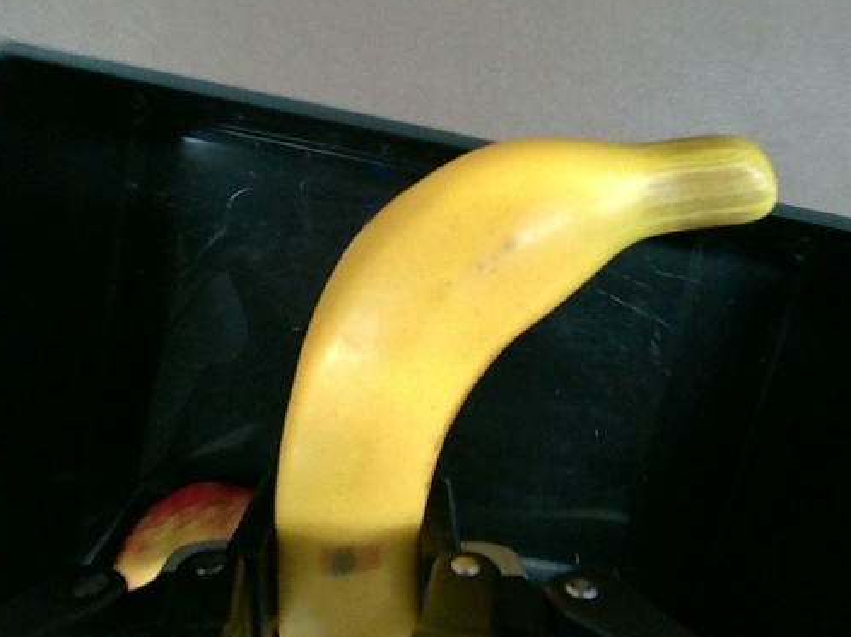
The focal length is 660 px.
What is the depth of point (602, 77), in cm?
27.7
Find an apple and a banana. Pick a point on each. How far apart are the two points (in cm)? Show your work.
Apple: pixel (205, 511), depth ~ 25.8 cm
Banana: pixel (482, 246), depth ~ 11.8 cm
Difference in the image plane ~ 13.0 cm
Depth difference = 25.8 - 11.8 = 14.0 cm
Total distance = sqrt(difference in the image plane**2 + depth difference**2) = sqrt(13.0**2 + 14.0**2) = 19.1 cm
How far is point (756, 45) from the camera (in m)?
0.275
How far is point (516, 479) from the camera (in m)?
0.306
